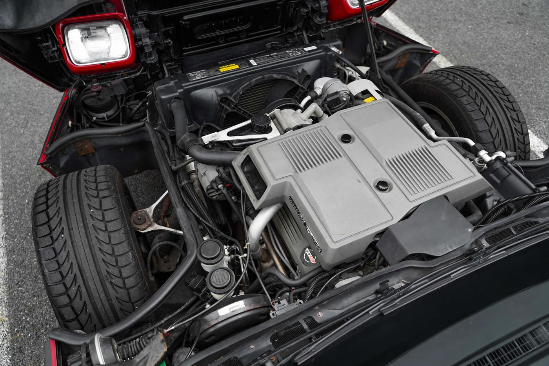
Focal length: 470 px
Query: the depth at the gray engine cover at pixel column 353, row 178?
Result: 119.3 cm.
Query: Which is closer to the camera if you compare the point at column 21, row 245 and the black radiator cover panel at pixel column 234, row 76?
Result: The black radiator cover panel at pixel column 234, row 76.
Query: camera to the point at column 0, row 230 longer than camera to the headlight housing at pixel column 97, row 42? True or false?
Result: True.
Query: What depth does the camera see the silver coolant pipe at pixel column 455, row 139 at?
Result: 138.4 cm.
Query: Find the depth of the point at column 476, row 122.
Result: 155.2 cm.
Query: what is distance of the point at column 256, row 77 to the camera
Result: 150.4 cm.
